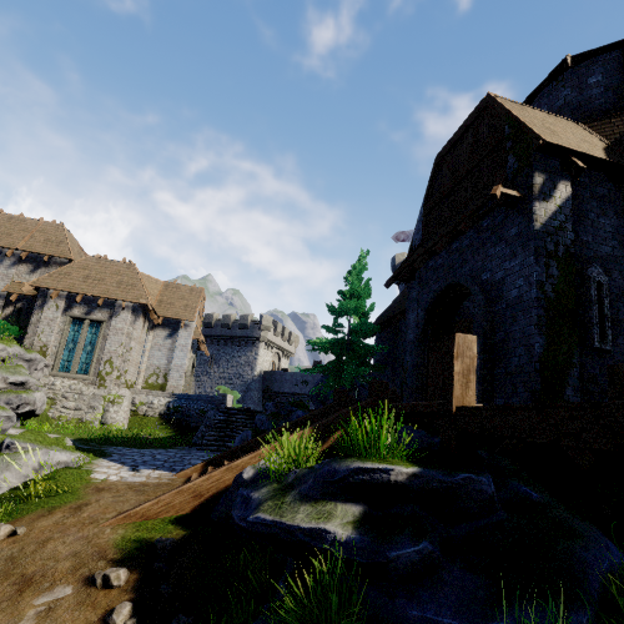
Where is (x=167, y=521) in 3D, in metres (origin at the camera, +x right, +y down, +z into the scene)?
(-2.41, 3.53, 6.77)

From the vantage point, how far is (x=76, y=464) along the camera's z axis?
32.7 feet

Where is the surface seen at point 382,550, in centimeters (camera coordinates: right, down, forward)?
(69, 233, 379)

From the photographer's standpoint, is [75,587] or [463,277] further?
[463,277]

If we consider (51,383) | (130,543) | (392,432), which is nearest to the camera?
(392,432)

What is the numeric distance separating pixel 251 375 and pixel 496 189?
4411cm

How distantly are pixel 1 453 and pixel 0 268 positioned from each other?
2411cm

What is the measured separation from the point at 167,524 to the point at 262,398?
146 feet

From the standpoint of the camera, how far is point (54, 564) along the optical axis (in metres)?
5.85

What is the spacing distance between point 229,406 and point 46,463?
12.3 metres

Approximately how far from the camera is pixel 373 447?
4.92 metres

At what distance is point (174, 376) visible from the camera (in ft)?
94.5

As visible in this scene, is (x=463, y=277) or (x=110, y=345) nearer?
(x=463, y=277)

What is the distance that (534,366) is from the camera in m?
7.44

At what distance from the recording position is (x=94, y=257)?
28.5 metres

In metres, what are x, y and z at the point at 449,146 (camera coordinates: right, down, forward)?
(4.52, -5.37, 12.94)

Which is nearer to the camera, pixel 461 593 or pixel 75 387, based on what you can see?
pixel 461 593

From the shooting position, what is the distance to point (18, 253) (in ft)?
94.5

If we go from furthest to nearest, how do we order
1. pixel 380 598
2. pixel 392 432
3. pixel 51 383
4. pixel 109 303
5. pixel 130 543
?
pixel 109 303 > pixel 51 383 > pixel 130 543 > pixel 392 432 > pixel 380 598

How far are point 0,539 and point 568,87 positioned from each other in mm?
18385

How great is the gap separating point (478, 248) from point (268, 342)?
4277 cm

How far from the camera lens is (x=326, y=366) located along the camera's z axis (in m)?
21.6

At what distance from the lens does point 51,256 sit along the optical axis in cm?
2920
